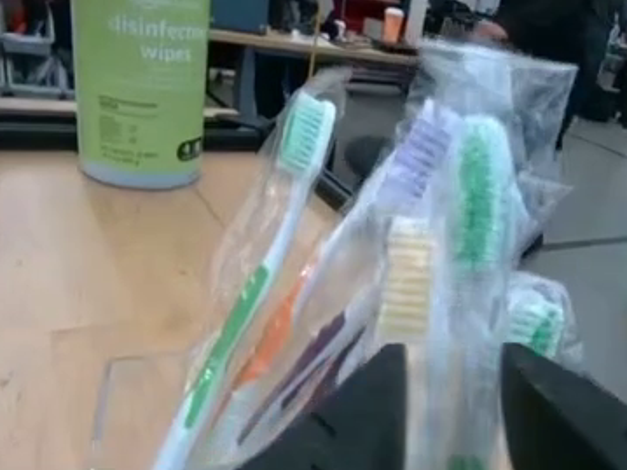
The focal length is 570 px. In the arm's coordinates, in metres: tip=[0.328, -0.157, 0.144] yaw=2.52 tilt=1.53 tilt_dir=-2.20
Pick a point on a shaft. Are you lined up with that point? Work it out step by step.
Shaft: pixel (447, 465)
Where the gripper would land if lowered vertically: (451, 365)
Error right in the image ~ 0.002 m
Error up in the image ~ -0.010 m
Image right, in the arm's axes = (cos(yaw), sin(yaw)) = (cos(2.52), sin(2.52)) = (-0.813, 0.582)
Image up, in the arm's axes = (-sin(yaw), cos(yaw)) = (-0.582, -0.813)
Move = error right * image right + error up * image up = 0.002 * (-0.813, 0.582) + (-0.010) * (-0.582, -0.813) = (0.004, 0.009) m
New position = tip + move = (0.328, -0.157) + (0.004, 0.009) = (0.332, -0.148) m
Distance to move = sqrt(0.004**2 + 0.009**2) = 0.010 m
Lined up (within 0.02 m)? 0.010 < 0.02, so yes
